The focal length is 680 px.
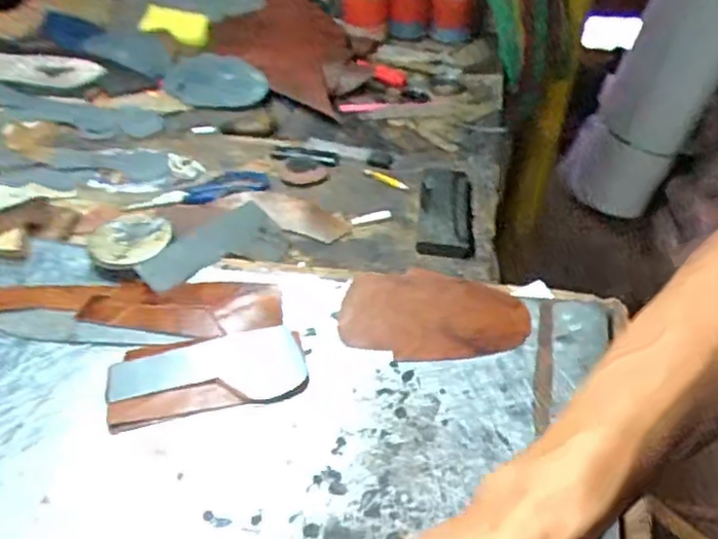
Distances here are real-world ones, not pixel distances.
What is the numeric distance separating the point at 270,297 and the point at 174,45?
0.649 meters

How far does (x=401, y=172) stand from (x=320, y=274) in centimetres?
22.3

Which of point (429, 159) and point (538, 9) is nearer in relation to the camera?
point (429, 159)

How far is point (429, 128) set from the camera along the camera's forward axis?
90.4cm

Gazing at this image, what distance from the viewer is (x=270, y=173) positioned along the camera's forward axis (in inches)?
30.60

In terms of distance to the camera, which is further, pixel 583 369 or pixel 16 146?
pixel 16 146

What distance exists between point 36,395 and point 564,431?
0.392 metres

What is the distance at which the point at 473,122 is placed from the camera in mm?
923

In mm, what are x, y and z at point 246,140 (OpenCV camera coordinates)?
(-142, -162, 854)

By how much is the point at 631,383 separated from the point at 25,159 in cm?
73.6

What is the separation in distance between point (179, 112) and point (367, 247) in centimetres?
39.3

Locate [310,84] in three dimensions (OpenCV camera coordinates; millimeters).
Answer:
(-68, -256, 943)

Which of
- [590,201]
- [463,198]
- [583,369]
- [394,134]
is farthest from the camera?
[590,201]

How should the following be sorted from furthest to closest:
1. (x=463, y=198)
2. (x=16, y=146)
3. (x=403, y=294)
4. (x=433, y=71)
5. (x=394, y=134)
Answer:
(x=433, y=71) > (x=394, y=134) > (x=16, y=146) > (x=463, y=198) > (x=403, y=294)

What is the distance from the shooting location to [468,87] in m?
1.001

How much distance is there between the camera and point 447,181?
75.7 cm

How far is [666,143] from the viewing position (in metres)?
2.175

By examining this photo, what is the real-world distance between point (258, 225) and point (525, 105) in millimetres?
611

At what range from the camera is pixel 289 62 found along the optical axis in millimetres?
984

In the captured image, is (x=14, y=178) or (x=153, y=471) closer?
(x=153, y=471)

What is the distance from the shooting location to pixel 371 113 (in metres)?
0.947

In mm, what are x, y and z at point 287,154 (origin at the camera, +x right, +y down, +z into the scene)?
(-85, -137, 811)

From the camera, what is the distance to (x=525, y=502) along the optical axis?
11.61 inches
